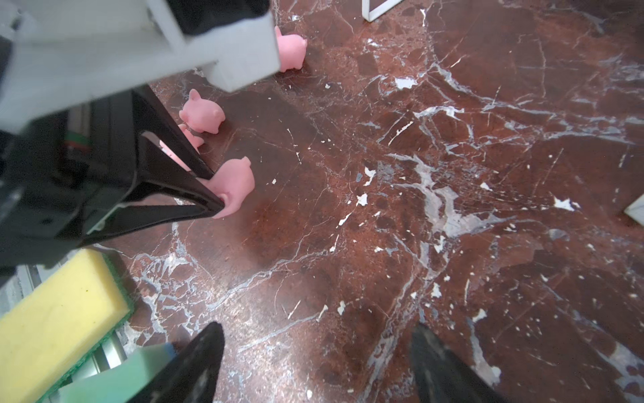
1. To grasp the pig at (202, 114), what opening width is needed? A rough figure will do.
4 cm
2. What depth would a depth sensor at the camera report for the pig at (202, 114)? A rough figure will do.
23 cm
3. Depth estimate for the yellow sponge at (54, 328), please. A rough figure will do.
18 cm
